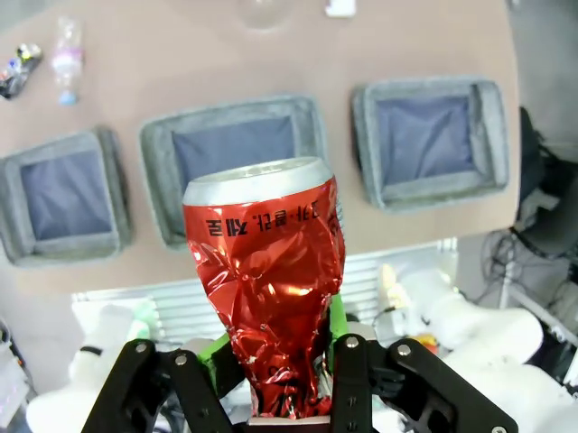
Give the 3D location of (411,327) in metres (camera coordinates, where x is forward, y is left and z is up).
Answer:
(0.799, -0.325, -0.270)

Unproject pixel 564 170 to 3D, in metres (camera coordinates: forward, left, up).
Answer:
(1.089, -1.243, 0.239)

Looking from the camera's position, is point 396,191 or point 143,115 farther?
point 396,191

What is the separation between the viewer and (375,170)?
1.706 ft

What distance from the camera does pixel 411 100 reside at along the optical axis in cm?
55.2

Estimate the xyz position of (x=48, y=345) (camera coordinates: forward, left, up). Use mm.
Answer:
(1612, 1527, -772)

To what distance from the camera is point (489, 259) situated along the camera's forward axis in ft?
6.16

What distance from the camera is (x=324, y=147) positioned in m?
0.50

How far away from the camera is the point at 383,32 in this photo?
517 mm

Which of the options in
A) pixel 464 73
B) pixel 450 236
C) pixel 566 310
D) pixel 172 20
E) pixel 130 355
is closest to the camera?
pixel 130 355

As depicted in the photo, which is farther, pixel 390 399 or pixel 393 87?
pixel 393 87

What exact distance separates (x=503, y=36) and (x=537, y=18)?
5.296 ft

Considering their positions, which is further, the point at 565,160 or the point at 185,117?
the point at 565,160

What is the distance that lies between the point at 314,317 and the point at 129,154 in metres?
0.55

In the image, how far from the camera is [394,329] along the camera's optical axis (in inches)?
33.43

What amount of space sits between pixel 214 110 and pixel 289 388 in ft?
1.58

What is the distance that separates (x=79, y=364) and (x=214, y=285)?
67.4 centimetres

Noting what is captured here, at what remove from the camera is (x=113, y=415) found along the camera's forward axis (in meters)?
0.07

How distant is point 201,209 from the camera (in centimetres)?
9.4

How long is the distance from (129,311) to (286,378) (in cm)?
80.3

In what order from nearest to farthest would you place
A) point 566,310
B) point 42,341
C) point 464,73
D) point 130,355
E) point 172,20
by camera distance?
point 130,355
point 172,20
point 464,73
point 42,341
point 566,310

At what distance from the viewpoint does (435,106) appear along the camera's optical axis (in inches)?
22.11

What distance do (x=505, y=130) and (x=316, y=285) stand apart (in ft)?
1.99
